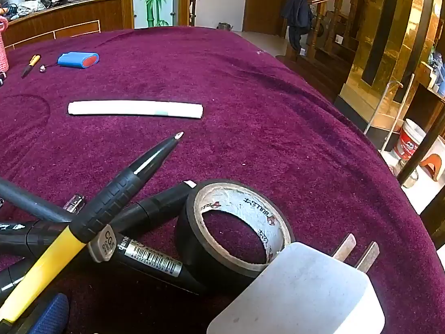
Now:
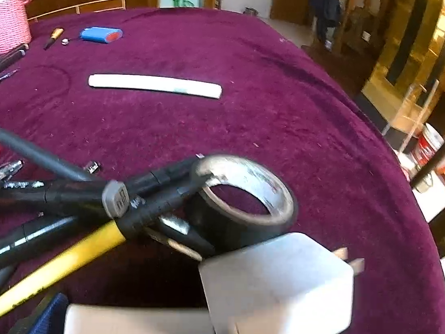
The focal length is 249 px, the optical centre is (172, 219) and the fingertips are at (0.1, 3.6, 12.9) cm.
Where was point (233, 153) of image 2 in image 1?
[221, 174]
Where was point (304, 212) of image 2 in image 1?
[298, 229]
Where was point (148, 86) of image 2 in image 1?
[129, 110]
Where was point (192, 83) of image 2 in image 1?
[172, 105]
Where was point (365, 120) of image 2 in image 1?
[349, 125]
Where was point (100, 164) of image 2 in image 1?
[84, 197]
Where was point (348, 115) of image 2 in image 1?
[331, 122]
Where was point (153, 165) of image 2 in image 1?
[139, 194]
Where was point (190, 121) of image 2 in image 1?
[174, 144]
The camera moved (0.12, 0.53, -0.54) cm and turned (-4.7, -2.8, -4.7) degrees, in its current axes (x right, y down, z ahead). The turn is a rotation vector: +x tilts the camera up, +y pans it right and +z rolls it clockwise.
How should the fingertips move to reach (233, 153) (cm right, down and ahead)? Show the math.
Same point in image 1: (221, 174)
Lens distortion: small
Without the rotation = (221, 174) rotated by (4.7, 2.8, 4.7) degrees = (239, 157)
Parallax in x = 239 − 233 = 6 px, too small to triangulate
Estimated depth ≈ 16.2 cm
Right of the camera ≈ 4.2 cm
Down from the camera ≈ -4.5 cm
From the fingertips = (right, down, depth) − fingertips = (4.2, -4.5, 16.2) − (0.1, 3.6, 12.9) = (4.1, -8.1, 3.3) cm
Between the fingers? no
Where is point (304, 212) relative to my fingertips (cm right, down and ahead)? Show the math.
Same point in image 1: (298, 229)
Lens distortion: too large to triangulate
Estimated depth ≈ 13.8 cm
Right of the camera ≈ 8.2 cm
Down from the camera ≈ -0.4 cm
From the fingertips = (right, down, depth) − fingertips = (8.2, -0.4, 13.8) − (0.1, 3.6, 12.9) = (8.1, -4.0, 0.9) cm
Between the fingers? no
